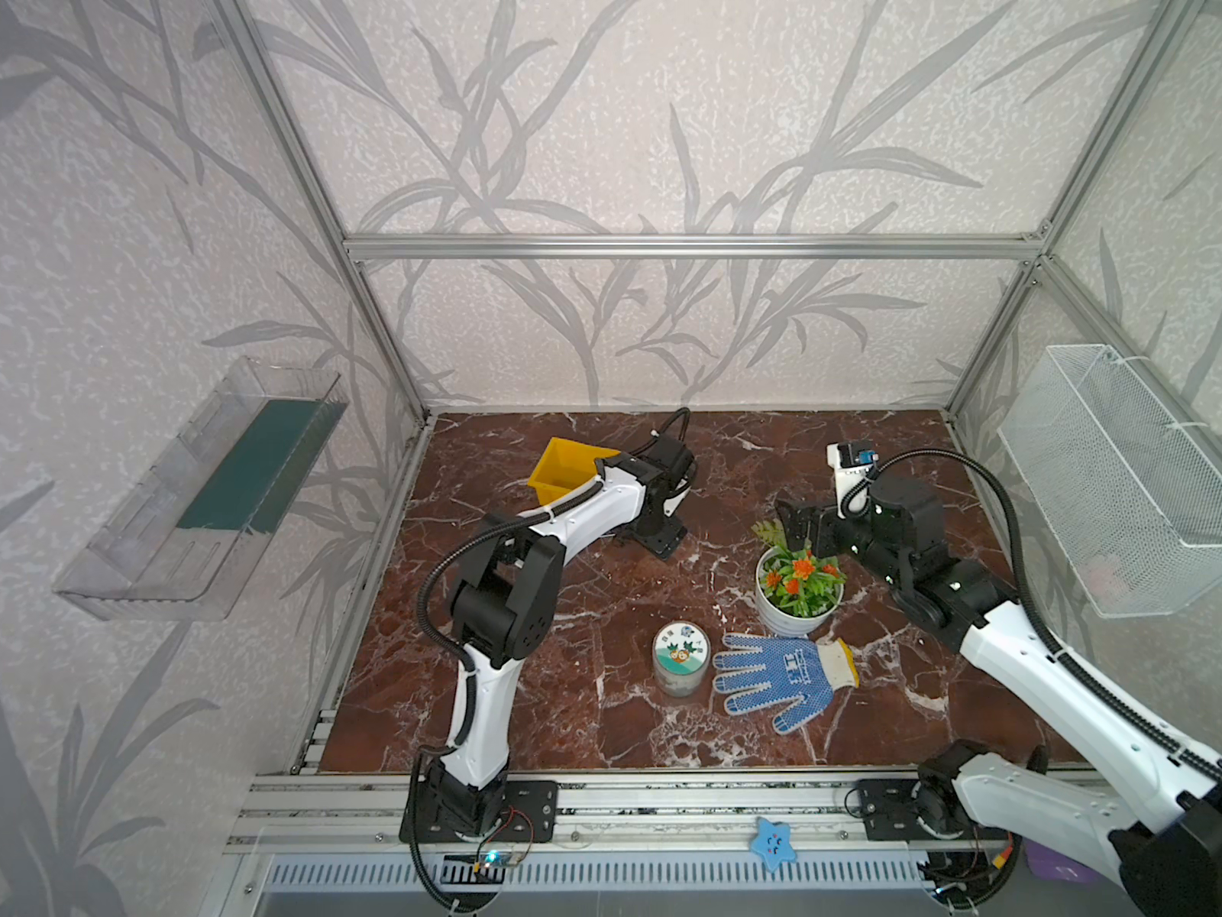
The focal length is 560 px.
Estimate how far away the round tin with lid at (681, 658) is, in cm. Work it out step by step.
Opposite edges: (681, 619), (681, 696)
Physical span: about 11.0 cm
Span in the image = 696 - 619 = 77 px
Distance from the camera = focal length * physical span / span in the image = 560 * 11.0 / 77 = 80.0 cm
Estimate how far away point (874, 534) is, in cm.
60.7
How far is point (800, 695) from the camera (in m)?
0.851
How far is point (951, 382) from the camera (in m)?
1.226
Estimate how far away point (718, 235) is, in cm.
97.3
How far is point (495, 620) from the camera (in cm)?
53.9
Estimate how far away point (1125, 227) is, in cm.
83.2
